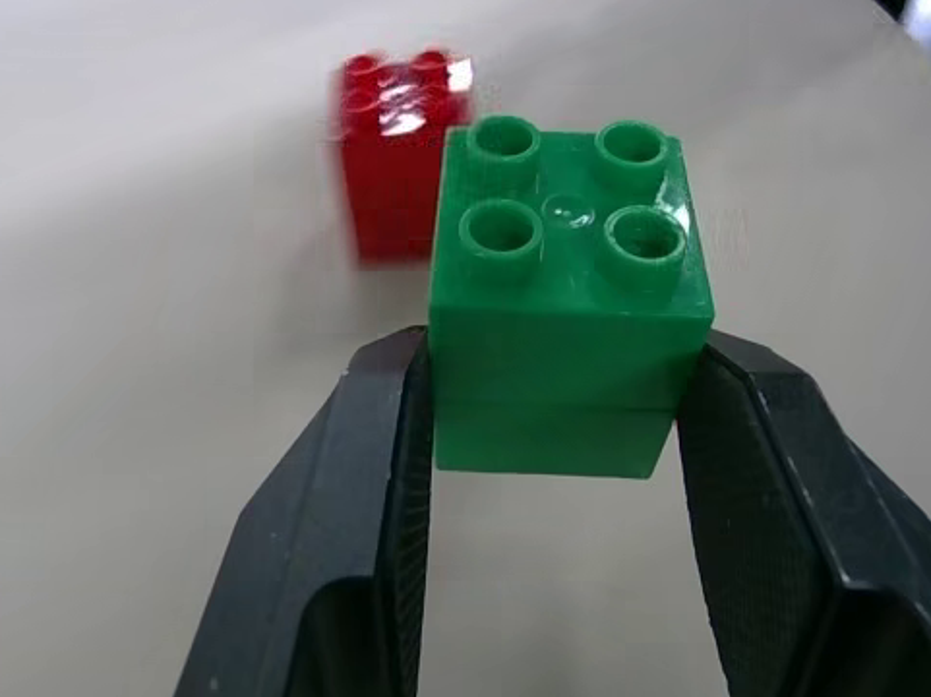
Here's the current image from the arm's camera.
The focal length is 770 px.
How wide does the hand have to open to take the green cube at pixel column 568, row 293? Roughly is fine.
3 cm
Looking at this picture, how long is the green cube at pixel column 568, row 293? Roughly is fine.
5 cm
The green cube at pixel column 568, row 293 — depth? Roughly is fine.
9 cm
